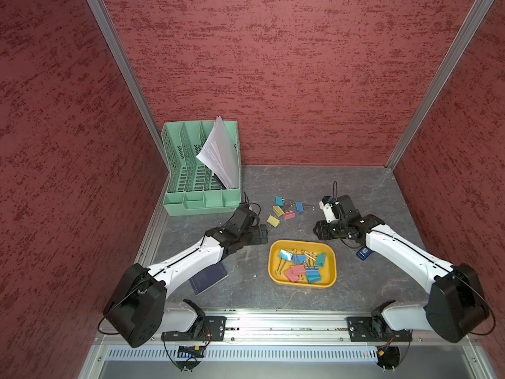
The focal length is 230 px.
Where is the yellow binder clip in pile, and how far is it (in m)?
(276, 210), 1.040 m
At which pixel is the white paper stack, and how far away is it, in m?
(220, 153), 0.961 m
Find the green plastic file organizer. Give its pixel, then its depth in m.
(202, 157), 0.898 m
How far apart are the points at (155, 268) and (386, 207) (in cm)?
99.1
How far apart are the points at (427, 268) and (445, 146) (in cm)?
64.9
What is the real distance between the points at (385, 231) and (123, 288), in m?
0.587
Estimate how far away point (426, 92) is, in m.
0.940
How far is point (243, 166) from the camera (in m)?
1.234
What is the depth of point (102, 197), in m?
0.765
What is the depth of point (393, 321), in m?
0.620
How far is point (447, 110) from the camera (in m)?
0.875
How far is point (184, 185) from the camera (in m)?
1.035
